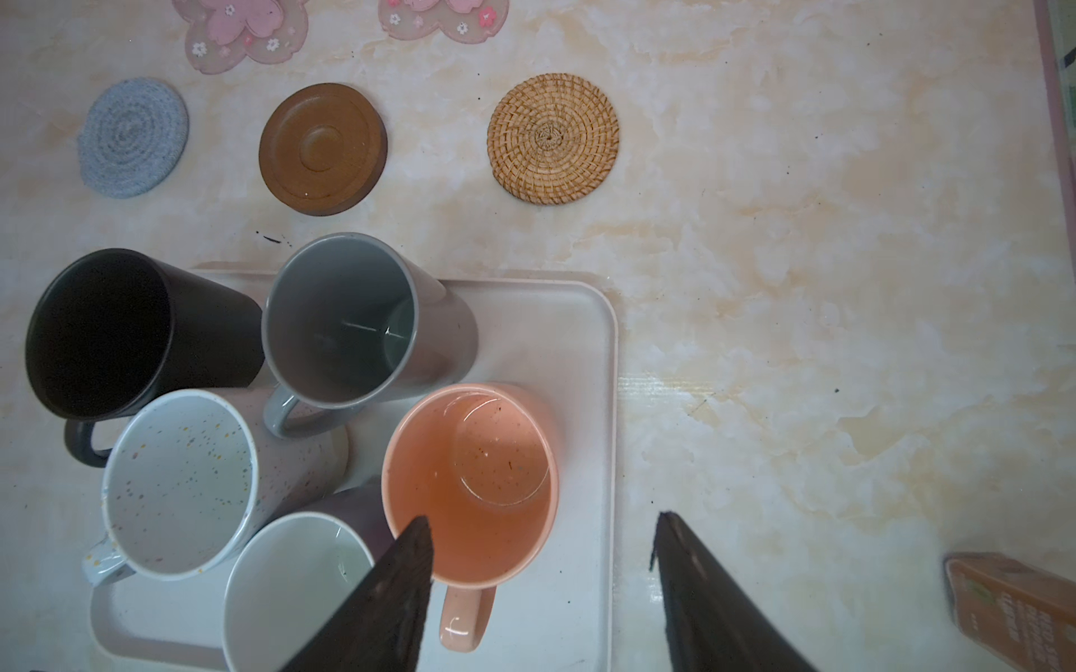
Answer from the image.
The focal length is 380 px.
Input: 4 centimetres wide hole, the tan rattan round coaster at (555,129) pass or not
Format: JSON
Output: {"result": false}
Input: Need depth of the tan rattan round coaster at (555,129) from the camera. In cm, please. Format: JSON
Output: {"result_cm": 30.6}
